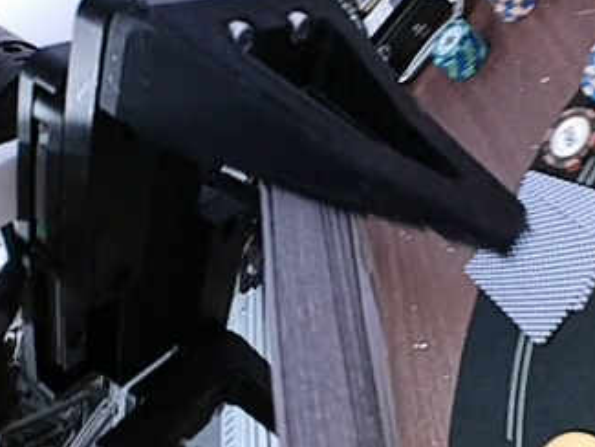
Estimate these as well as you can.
(1) How far does the point at x=464, y=422 lie from the point of view of this shot? No need to be exact. Write numbers in words.
Solution: Thirty-three centimetres
(2) How far back from the lens is the point at x=436, y=129? No need to be exact. Write numbers in words.
Solution: Twelve centimetres
(3) Given 20 centimetres, is the point at x=414, y=233 nearer the camera than that?
Solution: No
(4) farther from camera: the point at x=108, y=88 than the point at x=253, y=279?
Solution: No
(5) Tell me the distance from the viewpoint to the point at x=61, y=127. No need to be exact. Write numbers in words.
Solution: Twelve centimetres
(6) In this picture, how far from the camera is the point at x=227, y=303? No need to be exact. Write numbers in words.
Solution: Twenty centimetres
